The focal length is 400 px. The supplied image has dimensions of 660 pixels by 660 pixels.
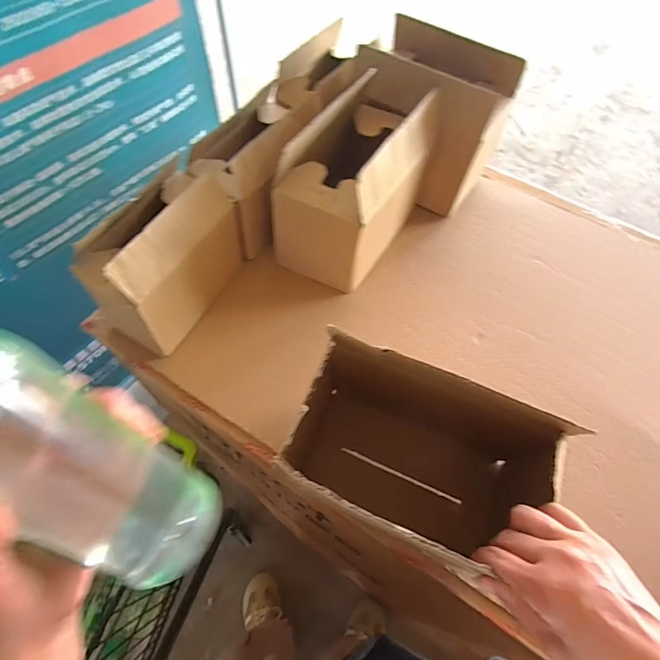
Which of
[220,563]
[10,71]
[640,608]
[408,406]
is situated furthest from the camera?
[220,563]

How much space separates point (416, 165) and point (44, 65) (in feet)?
1.98

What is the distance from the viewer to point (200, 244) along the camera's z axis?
1.710 ft

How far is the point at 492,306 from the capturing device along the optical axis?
2.113ft

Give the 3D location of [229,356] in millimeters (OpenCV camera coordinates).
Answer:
(-147, 39, 593)

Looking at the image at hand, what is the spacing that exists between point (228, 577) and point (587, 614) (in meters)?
1.12

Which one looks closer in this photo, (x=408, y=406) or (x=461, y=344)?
(x=408, y=406)

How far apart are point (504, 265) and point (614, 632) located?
56.1cm

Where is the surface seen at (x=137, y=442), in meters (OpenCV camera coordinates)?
(-0.117, 0.068, 0.245)

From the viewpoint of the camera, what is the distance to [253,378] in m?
0.58

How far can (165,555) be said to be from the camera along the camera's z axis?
24.1 cm

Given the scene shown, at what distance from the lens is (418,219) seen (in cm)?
71.7

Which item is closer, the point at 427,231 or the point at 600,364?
the point at 600,364

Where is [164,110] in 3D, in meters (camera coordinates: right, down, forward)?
(-0.343, -0.454, 0.838)

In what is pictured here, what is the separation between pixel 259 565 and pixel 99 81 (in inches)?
47.08

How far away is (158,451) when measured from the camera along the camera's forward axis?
0.25 metres

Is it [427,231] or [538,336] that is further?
[427,231]

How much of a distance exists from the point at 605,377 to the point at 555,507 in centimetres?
38.8

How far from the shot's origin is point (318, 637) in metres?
1.02

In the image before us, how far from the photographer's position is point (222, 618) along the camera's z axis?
1.14m

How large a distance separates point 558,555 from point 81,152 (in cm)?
91.3

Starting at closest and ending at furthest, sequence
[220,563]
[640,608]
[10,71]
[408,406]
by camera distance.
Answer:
[640,608], [408,406], [10,71], [220,563]

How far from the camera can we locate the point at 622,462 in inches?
20.90
